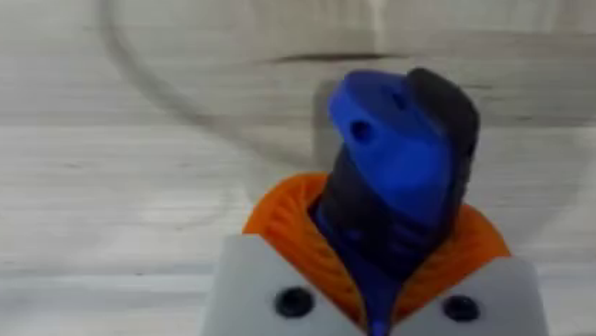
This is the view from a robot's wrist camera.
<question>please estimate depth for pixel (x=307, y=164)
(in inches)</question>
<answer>about 10.3 inches</answer>
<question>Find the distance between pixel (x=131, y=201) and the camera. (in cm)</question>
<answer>about 27.7 centimeters</answer>
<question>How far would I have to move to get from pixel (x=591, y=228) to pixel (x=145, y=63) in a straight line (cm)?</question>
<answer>about 24.5 centimeters</answer>
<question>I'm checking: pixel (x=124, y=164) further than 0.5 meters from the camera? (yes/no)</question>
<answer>no</answer>
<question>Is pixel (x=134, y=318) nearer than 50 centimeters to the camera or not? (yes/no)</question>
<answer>yes</answer>
